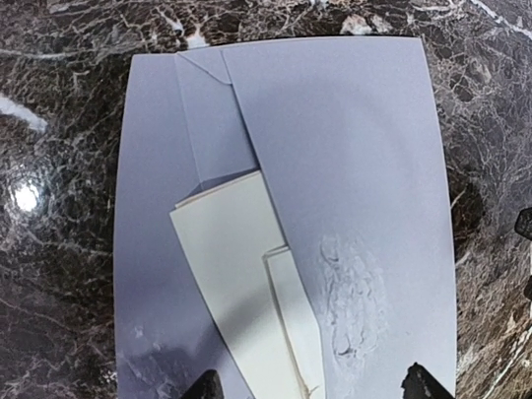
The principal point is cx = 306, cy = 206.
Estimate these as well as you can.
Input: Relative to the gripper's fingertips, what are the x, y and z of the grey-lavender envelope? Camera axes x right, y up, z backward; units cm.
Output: (1.2, 8.1, -3.7)
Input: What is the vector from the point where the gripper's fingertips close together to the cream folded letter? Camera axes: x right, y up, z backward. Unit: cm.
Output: (-2.7, 3.0, -2.3)
